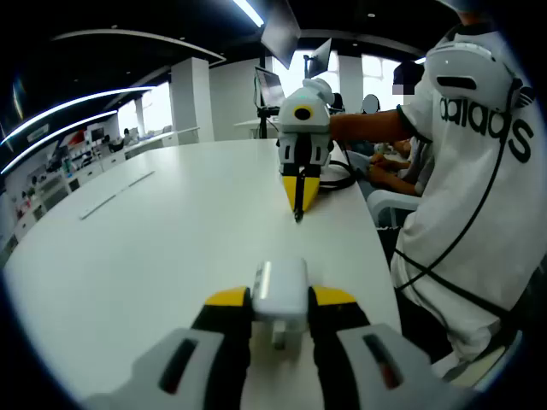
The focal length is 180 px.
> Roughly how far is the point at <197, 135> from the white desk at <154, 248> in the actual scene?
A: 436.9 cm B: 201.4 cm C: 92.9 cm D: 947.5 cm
A
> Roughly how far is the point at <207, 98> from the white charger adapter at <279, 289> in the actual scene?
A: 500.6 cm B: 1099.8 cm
A
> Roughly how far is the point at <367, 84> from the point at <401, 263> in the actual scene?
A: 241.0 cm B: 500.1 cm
B
